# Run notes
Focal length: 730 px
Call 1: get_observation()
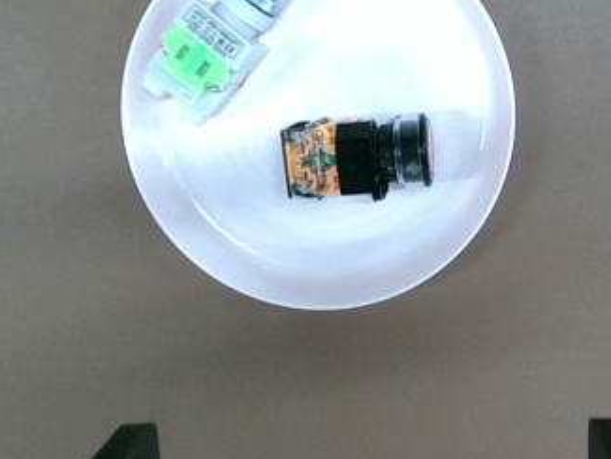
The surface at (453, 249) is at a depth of 13.4 inches.
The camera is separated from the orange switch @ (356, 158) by 12.8 inches.
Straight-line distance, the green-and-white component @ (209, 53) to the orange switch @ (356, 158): 3.2 inches.
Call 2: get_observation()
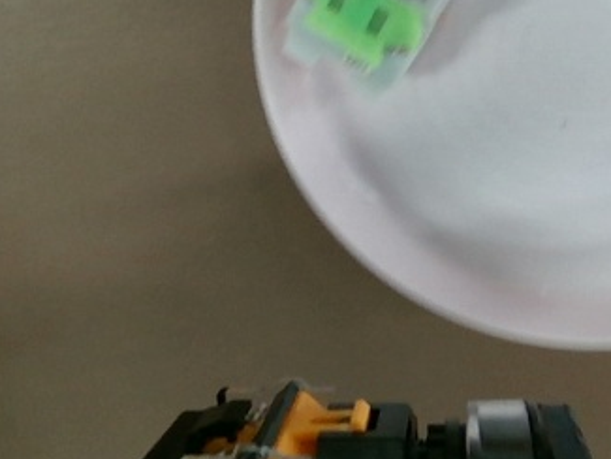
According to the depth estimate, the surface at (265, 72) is 8.5 inches from the camera.
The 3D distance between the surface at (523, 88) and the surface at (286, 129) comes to 2.9 inches.
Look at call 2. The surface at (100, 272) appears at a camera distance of 12.4 inches.
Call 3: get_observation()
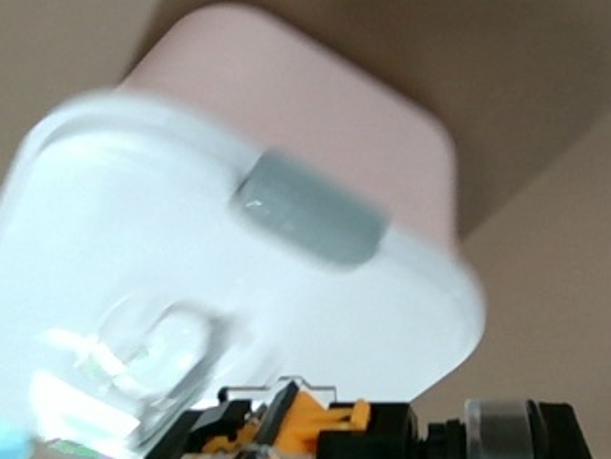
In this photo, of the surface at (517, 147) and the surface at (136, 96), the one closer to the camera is the surface at (136, 96).
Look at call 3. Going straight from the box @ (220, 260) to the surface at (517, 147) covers 8.4 inches.
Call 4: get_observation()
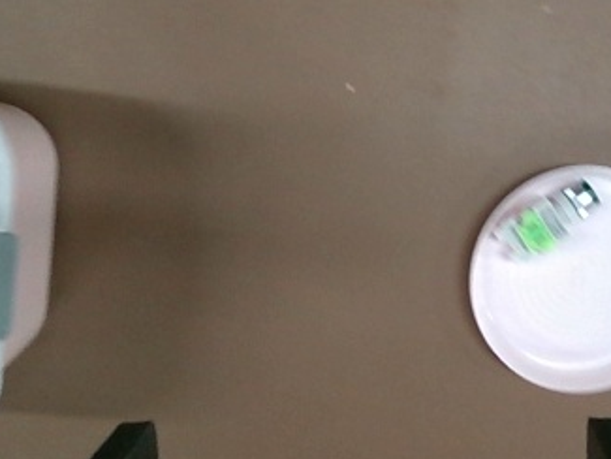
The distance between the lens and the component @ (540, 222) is 21.5 inches.
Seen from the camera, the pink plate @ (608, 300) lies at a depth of 22.8 inches.
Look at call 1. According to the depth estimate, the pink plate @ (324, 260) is 14.5 inches from the camera.
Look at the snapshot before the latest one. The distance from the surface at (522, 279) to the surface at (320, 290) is 9.8 inches.
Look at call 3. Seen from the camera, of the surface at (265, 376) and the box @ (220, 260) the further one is the surface at (265, 376).
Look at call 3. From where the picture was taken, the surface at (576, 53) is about 15.8 inches away.
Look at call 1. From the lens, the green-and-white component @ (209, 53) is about 13.0 inches away.
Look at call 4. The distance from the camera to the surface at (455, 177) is 22.6 inches.
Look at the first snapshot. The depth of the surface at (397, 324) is 14.7 inches.
